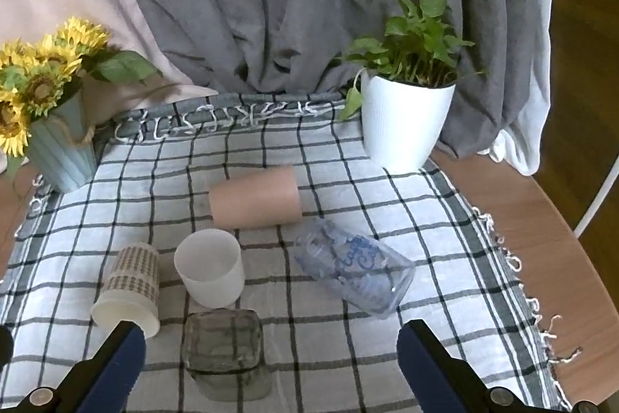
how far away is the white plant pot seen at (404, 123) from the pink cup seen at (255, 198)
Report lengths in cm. Around 23.1 centimeters, point to point.
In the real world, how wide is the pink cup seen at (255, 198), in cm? I'd say 6.8 centimeters.
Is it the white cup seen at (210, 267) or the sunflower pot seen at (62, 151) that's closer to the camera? Closer: the white cup
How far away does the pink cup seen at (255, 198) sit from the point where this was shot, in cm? Roughly 40.8 centimeters from the viewpoint.
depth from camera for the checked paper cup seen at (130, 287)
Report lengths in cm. Roughly 32.1 centimeters from the viewpoint.
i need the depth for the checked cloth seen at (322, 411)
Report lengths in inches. Estimated at 11.3 inches.
